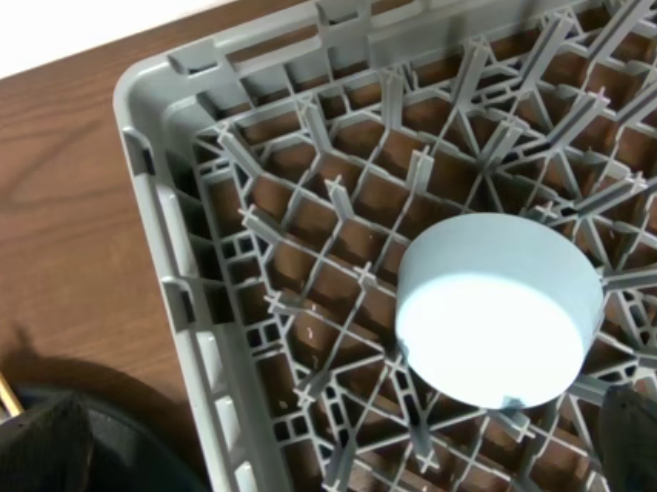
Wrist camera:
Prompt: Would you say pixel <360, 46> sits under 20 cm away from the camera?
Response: no

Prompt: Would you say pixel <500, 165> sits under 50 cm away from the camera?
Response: yes

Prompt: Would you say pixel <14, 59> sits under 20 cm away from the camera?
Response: no

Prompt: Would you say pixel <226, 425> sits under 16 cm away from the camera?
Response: no

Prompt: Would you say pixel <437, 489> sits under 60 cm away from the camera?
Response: yes

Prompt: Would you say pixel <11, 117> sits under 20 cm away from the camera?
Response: no

